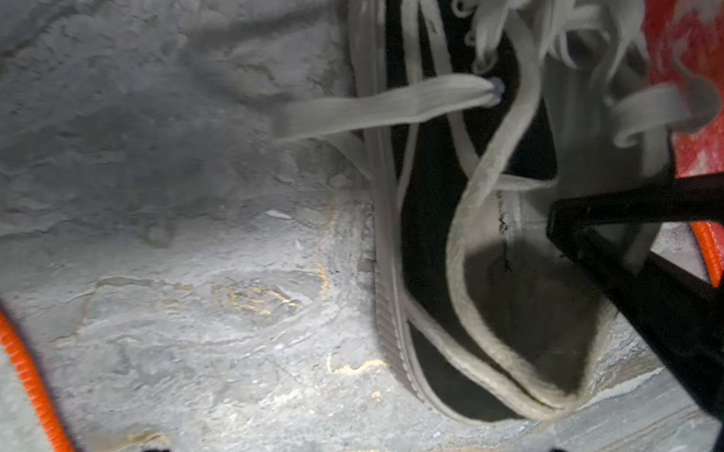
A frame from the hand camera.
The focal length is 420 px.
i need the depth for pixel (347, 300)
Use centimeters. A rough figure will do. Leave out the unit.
20
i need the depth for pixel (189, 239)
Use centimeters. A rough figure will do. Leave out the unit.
18
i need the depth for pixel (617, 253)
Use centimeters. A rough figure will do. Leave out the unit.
15
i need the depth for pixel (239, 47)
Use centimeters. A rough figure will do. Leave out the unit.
18
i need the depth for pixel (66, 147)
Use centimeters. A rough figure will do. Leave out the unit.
17
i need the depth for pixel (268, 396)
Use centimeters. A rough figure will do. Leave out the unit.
20
